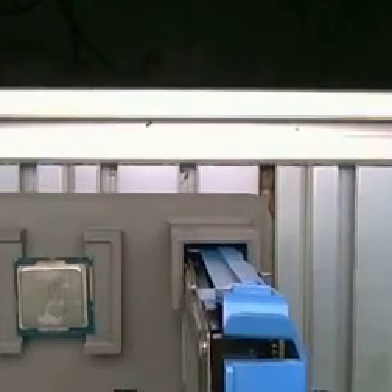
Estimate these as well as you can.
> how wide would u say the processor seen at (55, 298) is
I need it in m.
0.035
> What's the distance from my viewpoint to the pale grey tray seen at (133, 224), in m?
0.299
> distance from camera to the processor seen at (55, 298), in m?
0.288
